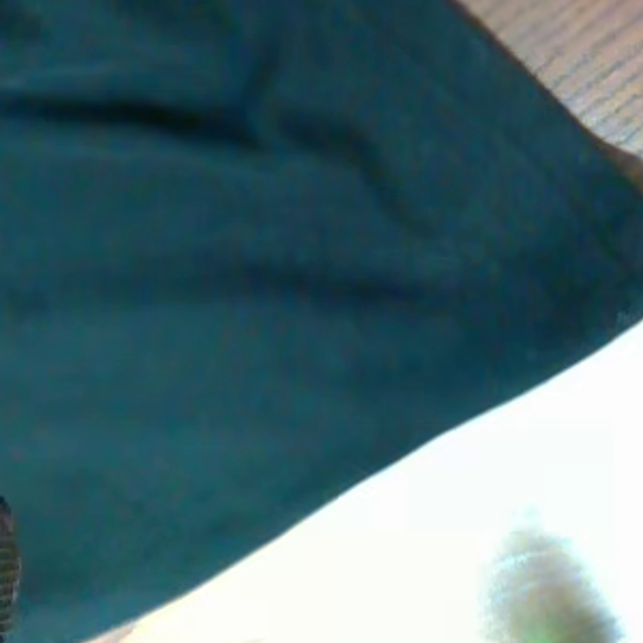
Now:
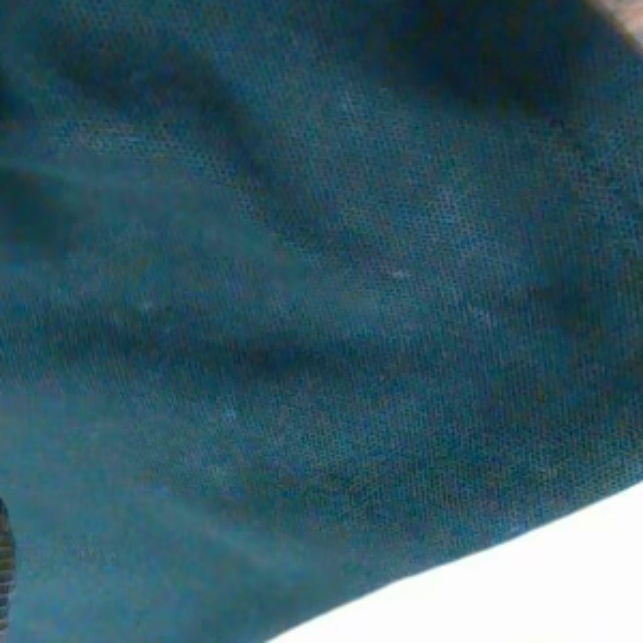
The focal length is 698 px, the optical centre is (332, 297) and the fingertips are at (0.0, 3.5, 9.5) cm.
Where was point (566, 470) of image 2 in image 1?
[541, 354]
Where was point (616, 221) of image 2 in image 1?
[566, 215]
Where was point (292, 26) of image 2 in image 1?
[400, 109]
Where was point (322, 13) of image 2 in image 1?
[414, 103]
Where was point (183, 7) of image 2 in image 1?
[347, 100]
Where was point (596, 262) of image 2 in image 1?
[557, 237]
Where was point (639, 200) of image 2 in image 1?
[579, 203]
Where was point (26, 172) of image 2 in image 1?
[252, 182]
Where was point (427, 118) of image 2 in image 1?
[468, 157]
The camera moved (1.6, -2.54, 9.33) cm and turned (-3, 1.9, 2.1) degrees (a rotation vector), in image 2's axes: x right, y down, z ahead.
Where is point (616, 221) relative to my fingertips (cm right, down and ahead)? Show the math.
In image 1: (566, 215)
Lens distortion: small
Corrected for the turn = (566, 215) rotated by (3, -1.9, -2.1) degrees = (538, 171)
Shift in x = 538 - 616 = -78 px
Pixels from centre = 538 - 332 = 206 px
Depth = (focal length * move right - pixels from centre * move ahead) / shift = (698 * 1.6 - 206 * 9.33) / (-78) = (1116.8 - 1921.98) / (-78) = -805.18 / (-78) = 10.3 cm
Right of the camera = (x - centre x) * depth / focal length = (616 - 332) * 10.3 / 698 = 4.2 cm
Down from the camera = (y - centre y) * depth / focal length = (221 - 297) * 10.3 / 698 = -1.1 cm
From the fingertips = (right, down, depth) - fingertips = (4.2, -1.1, 10.3) - (0.0, 3.5, 9.5) = (4.2, -4.6, 0.8) cm
Between the fingers? no
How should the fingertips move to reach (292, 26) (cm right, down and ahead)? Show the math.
In image 1: (400, 109)
Lens distortion: small
Corrected for the turn = (400, 109) rotated by (3, -1.9, -2.1) degrees = (370, 68)
Shift in x = 370 - 292 = 78 px
Pixels from centre = 370 - 332 = 38 px
Depth = (focal length * move right - pixels from centre * move ahead) / shift = (698 * 1.6 - 38 * 9.33) / 78 = (1116.8 - 354.54) / 78 = 762.26 / 78 = 9.8 cm
Right of the camera = (x - centre x) * depth / focal length = (292 - 332) * 9.8 / 698 = -0.6 cm
Down from the camera = (y - centre y) * depth / focal length = (26 - 297) * 9.8 / 698 = -3.8 cm
From the fingertips = (right, down, depth) - fingertips = (-0.6, -3.8, 9.8) - (0.0, 3.5, 9.5) = (-0.6, -7.3, 0.3) cm
Between the fingers? no
